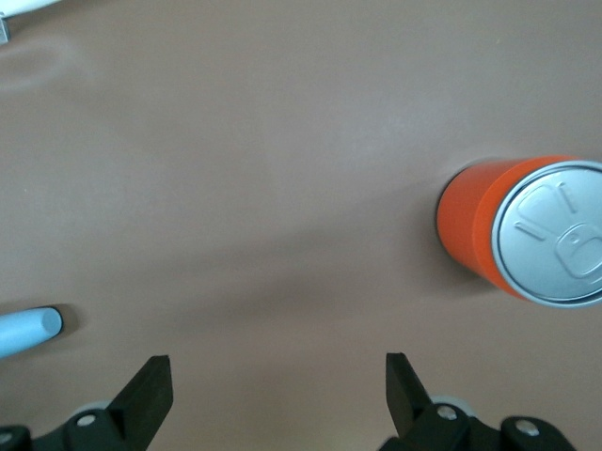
How far do I need to slide sideways to line up with the orange can (m)? Positive means right. 0.255
What distance along the pointing axis separates the jaws from the orange can (m)? 0.244
